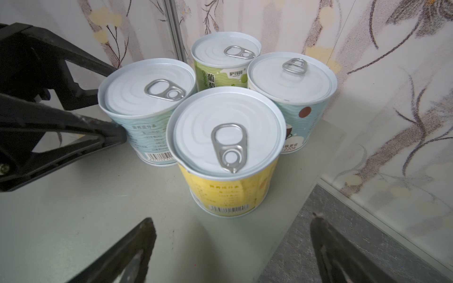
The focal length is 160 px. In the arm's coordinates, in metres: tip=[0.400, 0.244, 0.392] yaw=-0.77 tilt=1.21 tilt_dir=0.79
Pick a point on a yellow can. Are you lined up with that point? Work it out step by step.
Yellow can: at (228, 137)
Where the gripper would land if lowered vertically: (230, 240)
Gap right in the picture ≈ -0.002 m
Gap up in the picture ≈ 0.040 m
Picture right, in the arm's axes = (cos(yaw), sin(yaw)) = (cos(-0.77), sin(-0.77)) = (0.718, -0.696)
Picture up, in the arm's axes = (-sin(yaw), cos(yaw)) = (0.696, 0.718)
Move = gap right * picture right + gap up * picture up = -0.002 * (0.718, -0.696) + 0.040 * (0.696, 0.718) = (0.026, 0.030) m
Target = tip + move = (0.400, 0.244) + (0.026, 0.030) = (0.426, 0.274) m
Distance to move = sqrt(0.026^2 + 0.030^2) = 0.040 m
Lined up (within 0.02 m)? 0.040 >= 0.02, so no
